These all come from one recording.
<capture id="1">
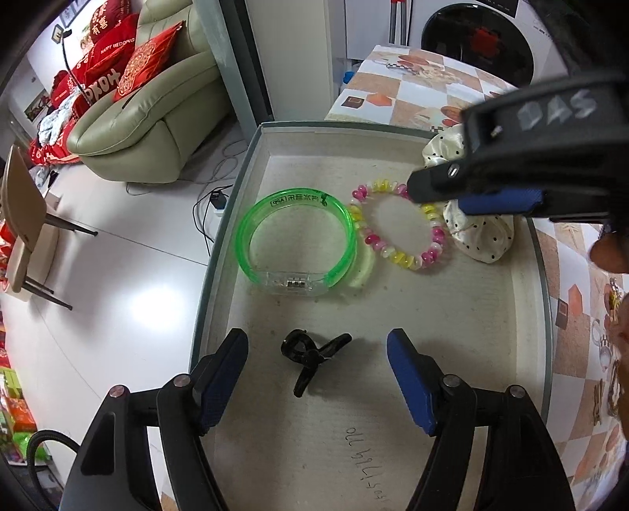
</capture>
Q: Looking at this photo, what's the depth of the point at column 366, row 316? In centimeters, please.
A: 13.9 cm
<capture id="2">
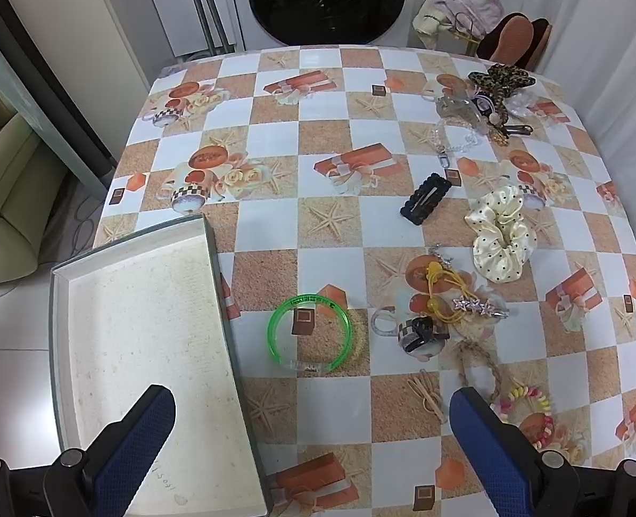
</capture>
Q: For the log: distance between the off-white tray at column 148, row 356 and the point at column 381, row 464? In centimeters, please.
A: 24.8 cm
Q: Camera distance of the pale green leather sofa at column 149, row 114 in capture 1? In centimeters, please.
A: 46.5 cm
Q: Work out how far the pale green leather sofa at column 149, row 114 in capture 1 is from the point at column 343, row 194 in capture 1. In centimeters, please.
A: 69.8 cm
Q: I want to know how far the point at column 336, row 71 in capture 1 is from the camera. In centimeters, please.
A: 67.7 cm
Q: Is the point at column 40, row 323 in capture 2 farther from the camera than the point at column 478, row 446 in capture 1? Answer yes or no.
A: yes
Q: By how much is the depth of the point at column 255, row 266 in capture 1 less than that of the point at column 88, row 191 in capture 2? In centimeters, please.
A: 94.3 cm
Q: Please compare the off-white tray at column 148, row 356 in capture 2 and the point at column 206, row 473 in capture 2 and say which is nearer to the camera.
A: the point at column 206, row 473 in capture 2
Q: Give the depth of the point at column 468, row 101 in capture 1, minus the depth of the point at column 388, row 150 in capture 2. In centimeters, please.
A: -16.1 cm
